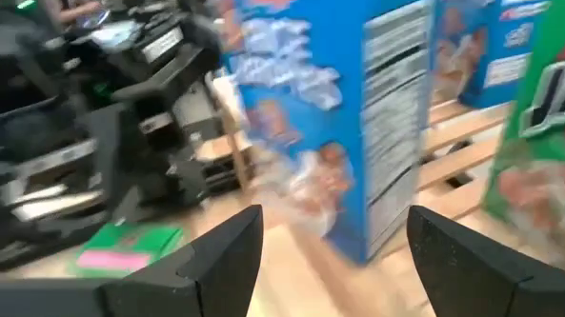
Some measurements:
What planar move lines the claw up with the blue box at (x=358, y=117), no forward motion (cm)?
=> Slide 0.4 cm to the right and 3.8 cm up.
